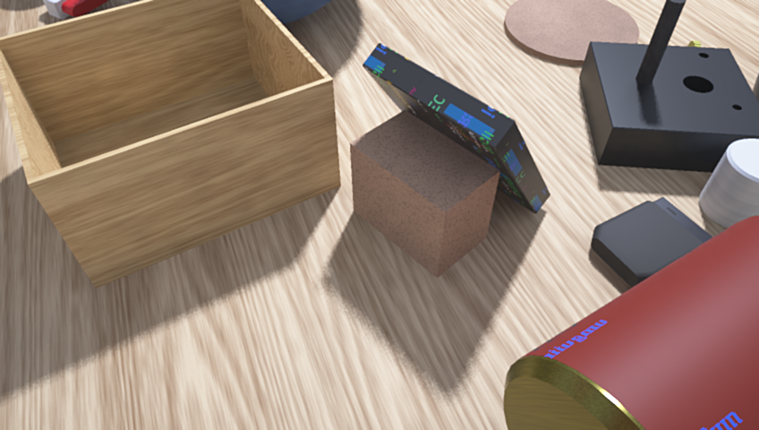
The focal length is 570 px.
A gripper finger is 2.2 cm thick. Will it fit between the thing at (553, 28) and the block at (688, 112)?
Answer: No.
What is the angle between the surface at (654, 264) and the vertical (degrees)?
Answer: 89 degrees.
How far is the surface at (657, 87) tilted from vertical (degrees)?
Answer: 90 degrees.
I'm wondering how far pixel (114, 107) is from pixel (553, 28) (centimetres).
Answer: 27.5 cm.
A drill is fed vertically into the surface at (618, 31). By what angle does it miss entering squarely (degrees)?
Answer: 0 degrees.
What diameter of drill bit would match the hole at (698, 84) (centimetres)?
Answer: 1.5 cm.
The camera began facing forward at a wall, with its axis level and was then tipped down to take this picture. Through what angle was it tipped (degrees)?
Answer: 48 degrees.
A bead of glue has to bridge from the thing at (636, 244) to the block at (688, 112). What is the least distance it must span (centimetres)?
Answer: 2.8 cm.
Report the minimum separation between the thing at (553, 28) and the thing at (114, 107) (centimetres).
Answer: 15.8 cm.
